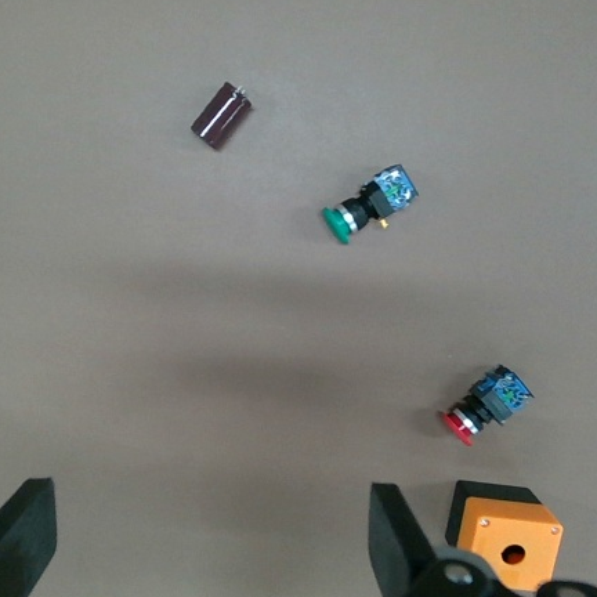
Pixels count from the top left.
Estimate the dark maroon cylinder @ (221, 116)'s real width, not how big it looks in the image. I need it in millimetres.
32
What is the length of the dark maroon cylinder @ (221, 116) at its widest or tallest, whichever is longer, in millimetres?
54
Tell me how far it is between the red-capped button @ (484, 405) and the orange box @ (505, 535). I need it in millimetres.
117
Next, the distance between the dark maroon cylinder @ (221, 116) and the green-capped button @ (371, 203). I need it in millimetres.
150
